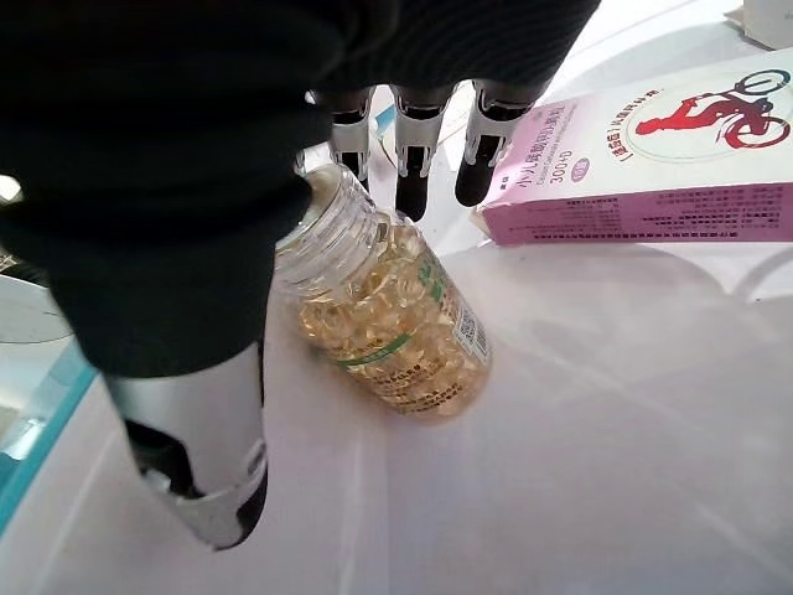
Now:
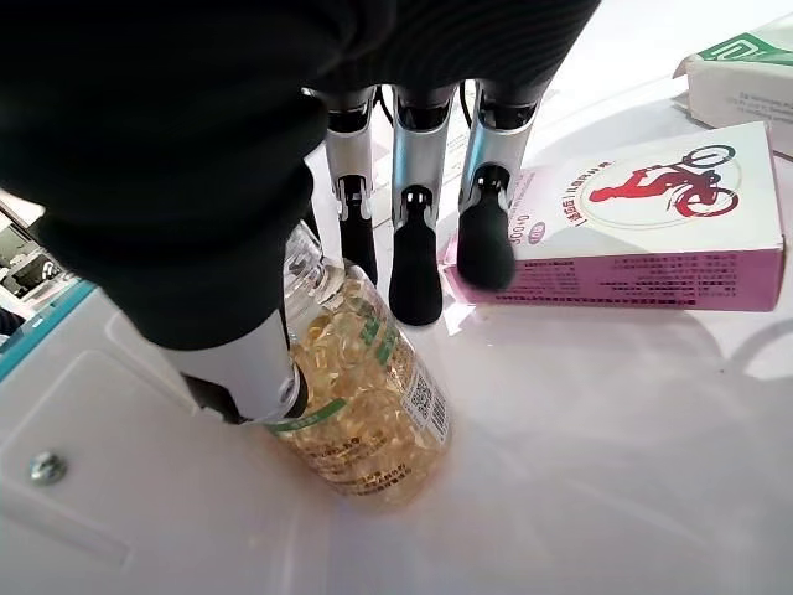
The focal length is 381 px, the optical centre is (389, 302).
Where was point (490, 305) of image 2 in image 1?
[528, 244]
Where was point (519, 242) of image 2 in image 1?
[562, 180]
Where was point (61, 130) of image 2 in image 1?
on the gripper
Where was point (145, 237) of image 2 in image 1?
on the gripper
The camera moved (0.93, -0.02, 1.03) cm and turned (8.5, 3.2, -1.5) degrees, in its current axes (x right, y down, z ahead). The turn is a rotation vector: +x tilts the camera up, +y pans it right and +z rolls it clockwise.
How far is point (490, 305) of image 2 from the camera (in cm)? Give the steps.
In image 1: (528, 244)
Lens distortion: small
Without the rotation = (528, 244) rotated by (-8.5, -3.2, 1.5) degrees = (504, 305)
Shift in x = 504 - 490 = 14 px
Pixels from centre = 504 - 389 = 115 px
Depth = (focal length * move right - pixels from centre * move ahead) / shift = (381 * 0.93 - 115 * 1.03) / 14 = (354.33 - 118.45) / 14 = 235.88 / 14 = 16.8 cm
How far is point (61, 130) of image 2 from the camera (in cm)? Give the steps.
In image 1: it moves with the camera, so can't triangulate
Estimated depth: about 3.2 cm
